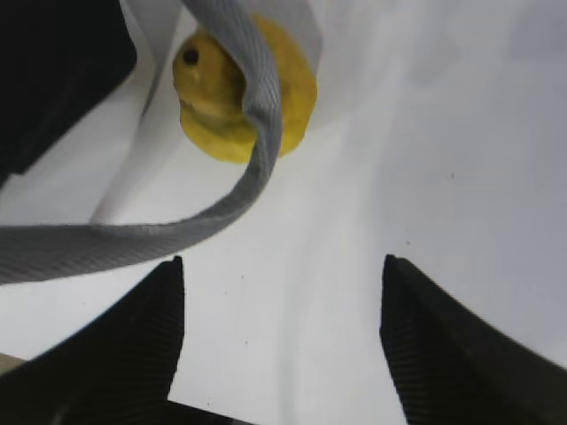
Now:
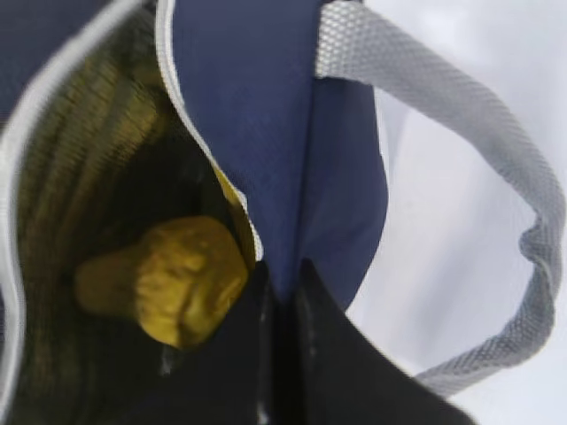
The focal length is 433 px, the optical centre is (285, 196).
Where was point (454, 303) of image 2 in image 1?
[339, 149]
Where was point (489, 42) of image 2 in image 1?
out of view
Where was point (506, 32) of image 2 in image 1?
out of view
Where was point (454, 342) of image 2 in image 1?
[344, 197]
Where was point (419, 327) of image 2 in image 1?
[300, 187]
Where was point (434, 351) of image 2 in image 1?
[322, 212]
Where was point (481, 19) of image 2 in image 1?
out of view
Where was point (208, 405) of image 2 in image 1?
on the gripper
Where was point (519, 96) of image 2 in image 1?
out of view
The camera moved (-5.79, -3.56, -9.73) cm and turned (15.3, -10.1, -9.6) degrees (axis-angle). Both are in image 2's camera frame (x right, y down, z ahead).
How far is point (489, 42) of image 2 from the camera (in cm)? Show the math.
Match in image 1: out of view, so can't triangulate
Estimated depth ≈ 37.8 cm
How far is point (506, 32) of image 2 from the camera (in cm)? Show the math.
Match in image 1: out of view, so can't triangulate
Estimated depth ≈ 37.6 cm
